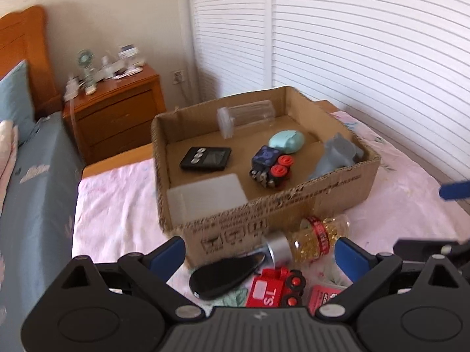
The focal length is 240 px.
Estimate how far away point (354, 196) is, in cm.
28.8
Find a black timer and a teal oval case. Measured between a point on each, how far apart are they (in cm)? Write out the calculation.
Black timer: at (205, 158), depth ≈ 35.1 cm
Teal oval case: at (287, 141), depth ≈ 34.9 cm
Difference across the image ≈ 12.1 cm
Depth difference = 35.1 - 34.9 = 0.2 cm
Total distance = √(difference across the image² + depth difference²) = √(12.1² + 0.2²) = 12.1 cm
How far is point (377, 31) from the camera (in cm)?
42.5
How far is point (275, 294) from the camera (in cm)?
20.6
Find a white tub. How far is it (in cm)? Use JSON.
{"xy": [205, 198], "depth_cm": 25.6}
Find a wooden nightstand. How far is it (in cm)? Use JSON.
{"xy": [122, 116], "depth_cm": 95.1}
